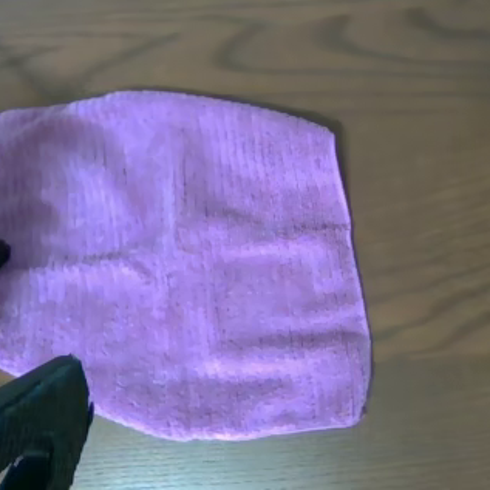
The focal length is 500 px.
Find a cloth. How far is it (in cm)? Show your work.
Position in the image: (180, 260)
Endpoints: (166, 91), (166, 438)
Span in the image = 438 - 91 = 347 px
True span ≈ 27.2 cm
Distance from the camera = focal length · true span / span in the image = 500 · 27.2 / 347 = 39.2 cm
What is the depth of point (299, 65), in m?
0.43
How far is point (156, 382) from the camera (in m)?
0.37
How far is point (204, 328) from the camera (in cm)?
38.0
